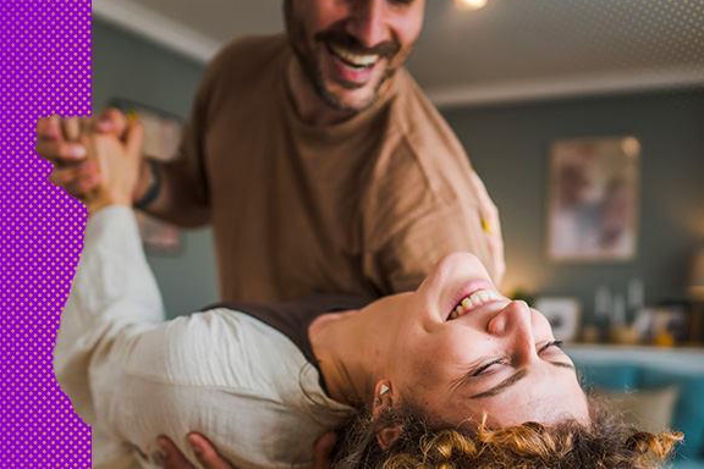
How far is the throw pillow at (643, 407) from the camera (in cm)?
313.7
